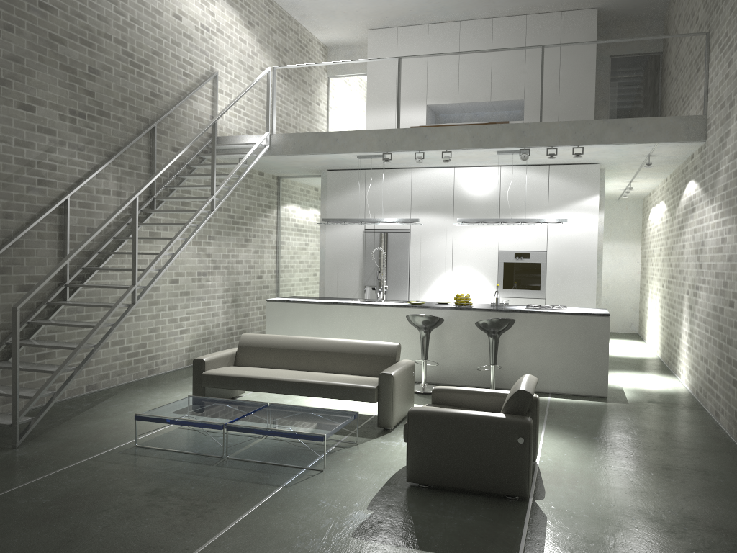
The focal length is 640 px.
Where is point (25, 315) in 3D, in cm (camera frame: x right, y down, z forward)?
(-335, 38, 624)

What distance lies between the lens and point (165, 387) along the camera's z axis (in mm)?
7487

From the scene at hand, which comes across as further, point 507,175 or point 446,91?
point 446,91

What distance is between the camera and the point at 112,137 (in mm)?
7334

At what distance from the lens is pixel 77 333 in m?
6.90

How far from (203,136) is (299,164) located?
155 cm

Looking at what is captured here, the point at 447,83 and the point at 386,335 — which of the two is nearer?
the point at 386,335

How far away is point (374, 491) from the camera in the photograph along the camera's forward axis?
14.1ft

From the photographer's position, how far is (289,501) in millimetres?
4084

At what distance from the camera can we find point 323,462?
192 inches

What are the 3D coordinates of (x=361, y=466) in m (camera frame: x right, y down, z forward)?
(-0.05, 1.43, 4.80)

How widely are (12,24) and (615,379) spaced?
8.08 meters

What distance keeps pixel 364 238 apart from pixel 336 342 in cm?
380

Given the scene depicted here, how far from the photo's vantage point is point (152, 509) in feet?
12.8

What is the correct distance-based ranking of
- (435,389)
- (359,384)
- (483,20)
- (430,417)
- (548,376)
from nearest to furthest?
1. (430,417)
2. (435,389)
3. (359,384)
4. (548,376)
5. (483,20)

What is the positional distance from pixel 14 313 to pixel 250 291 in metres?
5.58

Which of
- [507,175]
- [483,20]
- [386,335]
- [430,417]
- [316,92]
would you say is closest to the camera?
[430,417]

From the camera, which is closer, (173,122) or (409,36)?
(173,122)

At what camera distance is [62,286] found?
6.60 metres

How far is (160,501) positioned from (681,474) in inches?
147

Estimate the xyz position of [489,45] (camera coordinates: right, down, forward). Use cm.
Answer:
(222, -423, 1167)

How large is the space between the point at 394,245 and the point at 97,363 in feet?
15.5

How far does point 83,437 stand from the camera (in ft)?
17.7
